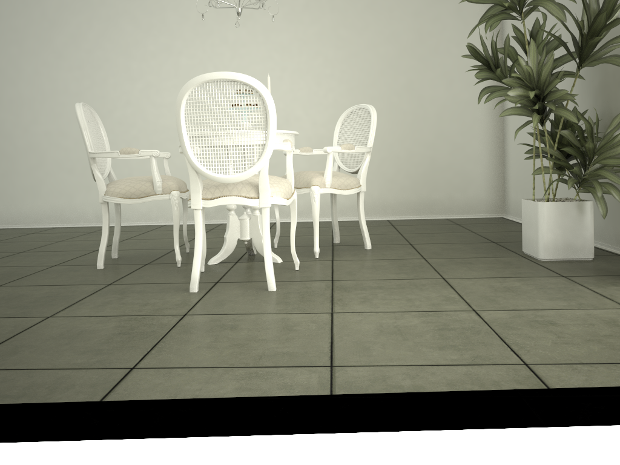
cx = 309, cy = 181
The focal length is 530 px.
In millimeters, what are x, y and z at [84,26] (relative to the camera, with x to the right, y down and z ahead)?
(-2464, -1694, 5841)

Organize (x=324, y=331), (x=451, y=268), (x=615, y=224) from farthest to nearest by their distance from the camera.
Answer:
(x=615, y=224)
(x=451, y=268)
(x=324, y=331)

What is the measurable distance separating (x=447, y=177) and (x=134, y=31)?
12.3 feet

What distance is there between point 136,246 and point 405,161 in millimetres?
2908

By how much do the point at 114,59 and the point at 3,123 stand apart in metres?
1.44

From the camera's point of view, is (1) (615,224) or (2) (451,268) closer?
(2) (451,268)

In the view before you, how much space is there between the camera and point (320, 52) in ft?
18.8

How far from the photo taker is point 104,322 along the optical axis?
2.17m

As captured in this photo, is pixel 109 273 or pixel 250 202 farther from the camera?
pixel 109 273

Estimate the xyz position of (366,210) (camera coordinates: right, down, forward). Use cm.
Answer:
(60, 31, 577)

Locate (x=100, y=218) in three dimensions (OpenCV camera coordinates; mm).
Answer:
(-2319, 401, 5908)

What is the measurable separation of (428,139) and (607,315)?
377 cm

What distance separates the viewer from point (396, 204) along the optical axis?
5.76m

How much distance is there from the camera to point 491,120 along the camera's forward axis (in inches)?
224

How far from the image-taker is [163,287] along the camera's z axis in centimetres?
278

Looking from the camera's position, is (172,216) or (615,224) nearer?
(615,224)

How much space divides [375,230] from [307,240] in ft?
2.58

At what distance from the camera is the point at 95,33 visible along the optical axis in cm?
584

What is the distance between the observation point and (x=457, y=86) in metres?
5.69

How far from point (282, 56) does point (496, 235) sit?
9.53 ft

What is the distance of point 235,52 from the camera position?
5779 millimetres

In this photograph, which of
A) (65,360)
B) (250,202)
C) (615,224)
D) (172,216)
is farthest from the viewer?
(172,216)

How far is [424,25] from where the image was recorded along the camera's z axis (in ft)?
18.6
